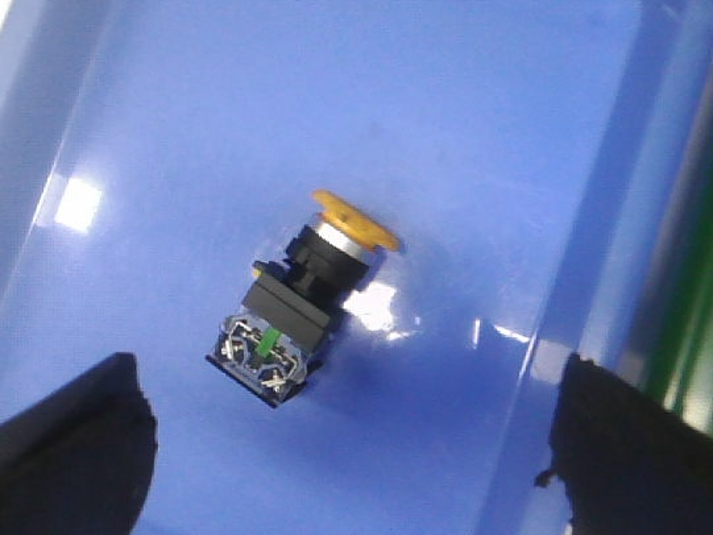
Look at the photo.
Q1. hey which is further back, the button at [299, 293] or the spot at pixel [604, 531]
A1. The button at [299, 293] is farther.

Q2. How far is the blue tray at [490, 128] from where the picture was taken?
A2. Around 258 mm.

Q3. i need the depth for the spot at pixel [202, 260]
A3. Approximately 269 mm.

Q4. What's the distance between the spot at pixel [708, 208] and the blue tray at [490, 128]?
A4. Best guess: 91 mm.

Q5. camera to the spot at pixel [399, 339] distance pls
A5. Somewhere near 257 mm.

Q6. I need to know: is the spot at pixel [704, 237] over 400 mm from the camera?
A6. No

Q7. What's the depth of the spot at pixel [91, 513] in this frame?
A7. Close to 89 mm.

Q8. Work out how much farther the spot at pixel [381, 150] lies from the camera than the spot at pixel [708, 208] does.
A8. Estimated 71 mm.

